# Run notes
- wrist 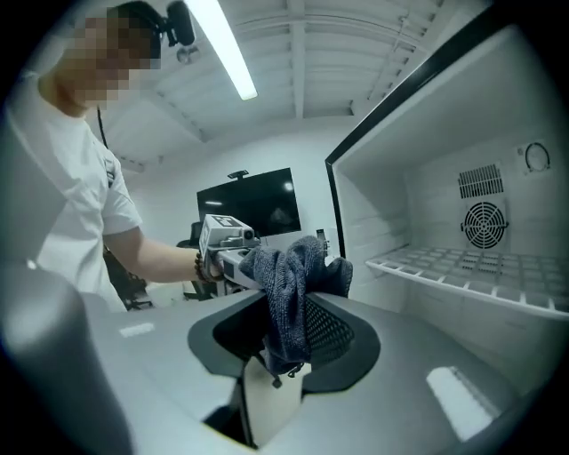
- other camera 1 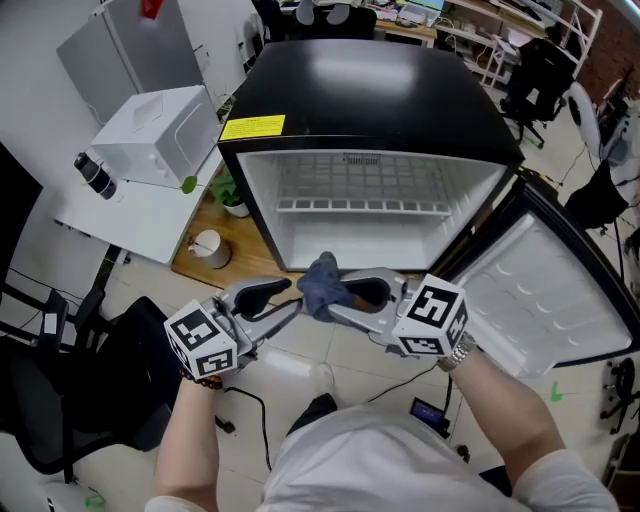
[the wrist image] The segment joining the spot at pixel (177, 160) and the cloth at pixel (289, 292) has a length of 310 cm.
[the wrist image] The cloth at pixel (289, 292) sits 9 cm from the camera.
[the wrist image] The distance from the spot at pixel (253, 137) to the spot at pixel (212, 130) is 82 cm.
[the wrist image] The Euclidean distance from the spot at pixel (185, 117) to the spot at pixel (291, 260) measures 265 cm.
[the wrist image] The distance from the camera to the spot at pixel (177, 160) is 198 cm.
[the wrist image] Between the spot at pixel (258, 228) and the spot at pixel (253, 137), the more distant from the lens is the spot at pixel (253, 137).
